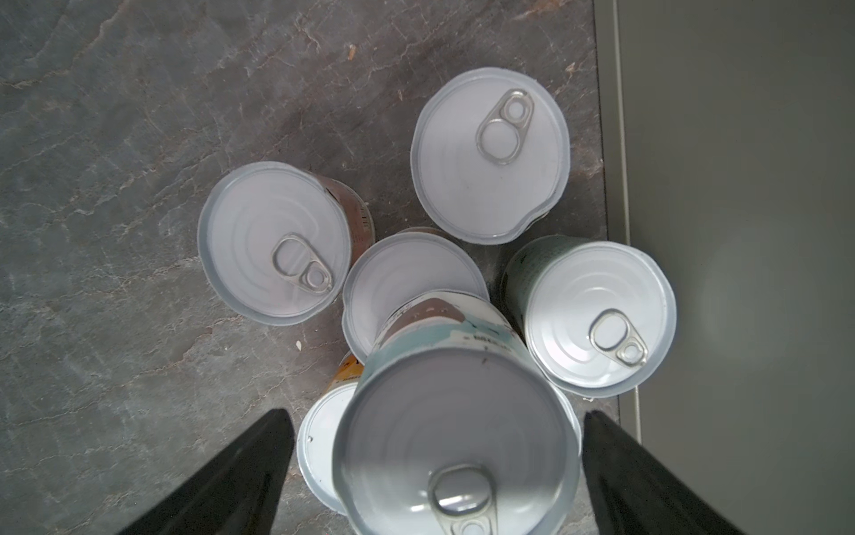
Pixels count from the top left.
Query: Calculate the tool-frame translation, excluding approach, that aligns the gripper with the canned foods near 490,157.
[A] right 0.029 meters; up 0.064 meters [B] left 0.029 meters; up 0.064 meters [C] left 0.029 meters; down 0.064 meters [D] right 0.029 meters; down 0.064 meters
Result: [A]
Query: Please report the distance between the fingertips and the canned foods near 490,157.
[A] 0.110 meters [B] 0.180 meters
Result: [A]
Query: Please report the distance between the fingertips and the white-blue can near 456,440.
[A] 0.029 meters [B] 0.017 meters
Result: [B]
